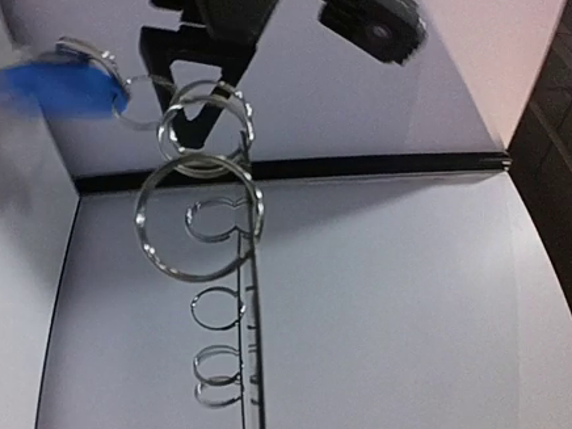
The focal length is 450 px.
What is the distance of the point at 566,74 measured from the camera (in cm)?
285.3

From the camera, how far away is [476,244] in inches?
33.12

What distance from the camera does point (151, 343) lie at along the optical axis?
0.691 metres

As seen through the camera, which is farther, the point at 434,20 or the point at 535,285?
the point at 535,285

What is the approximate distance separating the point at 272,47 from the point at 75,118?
0.395 metres

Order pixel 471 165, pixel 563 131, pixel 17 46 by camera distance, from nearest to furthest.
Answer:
pixel 17 46 → pixel 471 165 → pixel 563 131

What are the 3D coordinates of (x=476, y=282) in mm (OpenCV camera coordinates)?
(357, 125, 782)

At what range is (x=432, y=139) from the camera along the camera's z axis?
933 millimetres

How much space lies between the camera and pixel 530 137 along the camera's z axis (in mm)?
3358

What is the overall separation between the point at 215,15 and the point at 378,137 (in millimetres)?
828

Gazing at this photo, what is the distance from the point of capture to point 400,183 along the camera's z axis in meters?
0.958

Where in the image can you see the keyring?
[236, 365]

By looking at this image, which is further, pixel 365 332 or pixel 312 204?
pixel 312 204

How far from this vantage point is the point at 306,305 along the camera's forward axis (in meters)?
0.753

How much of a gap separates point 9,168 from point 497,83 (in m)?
0.886

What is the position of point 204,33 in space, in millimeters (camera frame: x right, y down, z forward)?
(-44, -100, 231)

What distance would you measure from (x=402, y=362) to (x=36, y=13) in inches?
32.27

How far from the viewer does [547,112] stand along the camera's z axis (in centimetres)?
312.6
